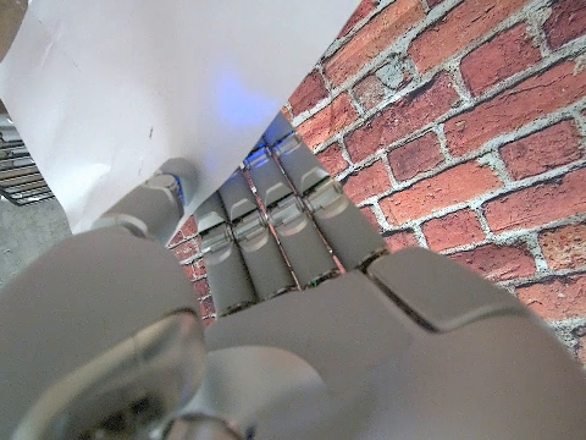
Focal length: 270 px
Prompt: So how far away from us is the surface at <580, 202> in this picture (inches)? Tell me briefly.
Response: Seen from the camera, the surface at <580, 202> lies at a depth of 16.7 inches.

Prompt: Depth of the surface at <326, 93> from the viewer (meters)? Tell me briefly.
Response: The z-distance from the camera to the surface at <326, 93> is 0.557 meters.

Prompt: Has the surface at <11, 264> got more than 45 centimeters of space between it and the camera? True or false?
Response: True

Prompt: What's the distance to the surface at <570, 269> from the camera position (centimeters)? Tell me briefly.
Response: The estimated depth of the surface at <570, 269> from the camera is 43.5 centimeters.

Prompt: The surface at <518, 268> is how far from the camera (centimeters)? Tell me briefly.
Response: Relative to the camera, the surface at <518, 268> sits at a depth of 46.8 centimeters.

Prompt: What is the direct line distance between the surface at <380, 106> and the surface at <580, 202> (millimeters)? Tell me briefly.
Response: A string stretched from the surface at <380, 106> to the surface at <580, 202> would measure 304 millimeters.

